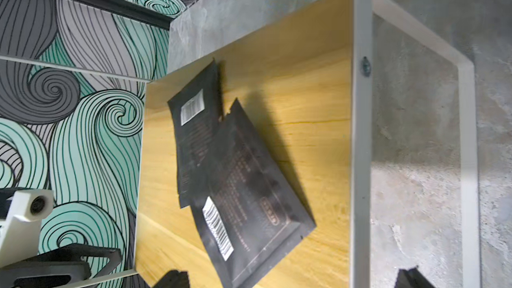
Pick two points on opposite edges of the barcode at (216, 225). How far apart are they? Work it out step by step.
Real size: about 3.8 cm
Edges: (205, 202), (230, 255)
Apparent size = sqrt((230 - 205)^2 + (255 - 202)^2) = 59 px
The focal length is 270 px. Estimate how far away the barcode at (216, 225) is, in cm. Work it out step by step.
Depth = focal length * real size / apparent size = 270 * 3.8 / 59 = 17.4 cm
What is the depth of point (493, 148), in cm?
20.7
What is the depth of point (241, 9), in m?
0.46
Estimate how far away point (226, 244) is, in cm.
16.7
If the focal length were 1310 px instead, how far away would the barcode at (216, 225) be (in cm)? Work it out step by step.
Depth = focal length * real size / apparent size = 1310 * 3.8 / 59 = 84.4 cm
